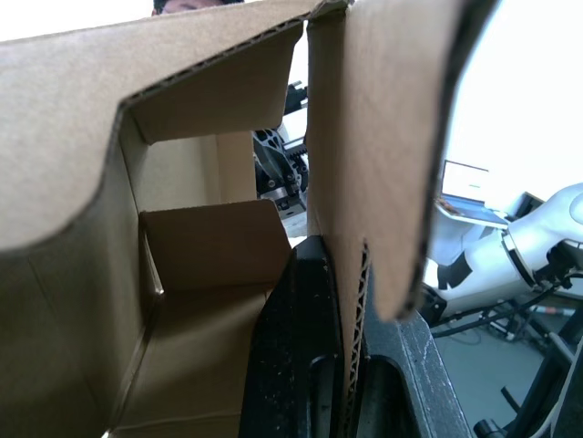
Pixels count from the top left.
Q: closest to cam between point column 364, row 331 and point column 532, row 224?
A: point column 364, row 331
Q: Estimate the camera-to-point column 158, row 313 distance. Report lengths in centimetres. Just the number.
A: 14.1
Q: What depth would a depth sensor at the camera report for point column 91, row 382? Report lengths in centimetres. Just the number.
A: 9.2
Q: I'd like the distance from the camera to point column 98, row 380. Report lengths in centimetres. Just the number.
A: 9.5
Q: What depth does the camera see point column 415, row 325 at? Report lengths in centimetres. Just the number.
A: 6.4
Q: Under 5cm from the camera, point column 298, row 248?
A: No.
